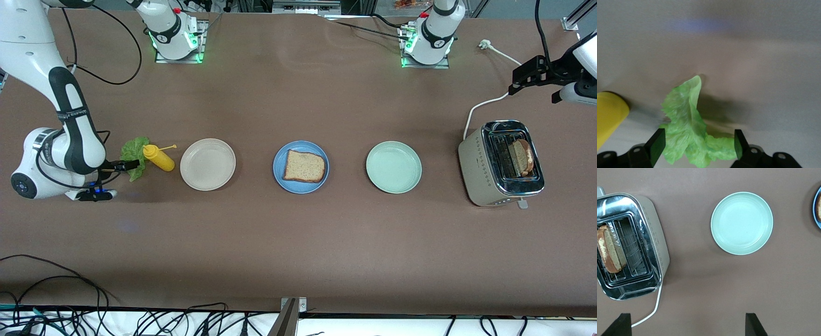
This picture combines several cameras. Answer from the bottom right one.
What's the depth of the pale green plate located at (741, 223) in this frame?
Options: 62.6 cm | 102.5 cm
62.6 cm
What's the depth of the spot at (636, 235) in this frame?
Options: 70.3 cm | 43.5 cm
43.5 cm
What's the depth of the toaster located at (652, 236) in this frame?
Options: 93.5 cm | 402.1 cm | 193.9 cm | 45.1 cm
45.1 cm
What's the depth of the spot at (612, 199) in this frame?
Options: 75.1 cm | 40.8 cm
40.8 cm
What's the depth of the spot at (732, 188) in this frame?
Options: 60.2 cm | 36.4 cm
60.2 cm
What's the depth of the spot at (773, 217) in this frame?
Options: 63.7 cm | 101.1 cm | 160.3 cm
63.7 cm
